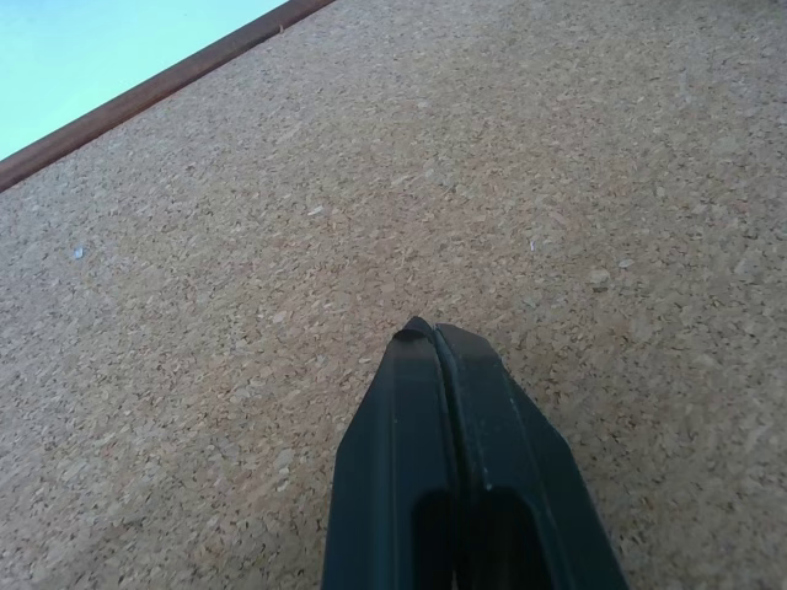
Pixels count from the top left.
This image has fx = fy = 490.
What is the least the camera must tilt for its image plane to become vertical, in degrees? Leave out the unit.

53

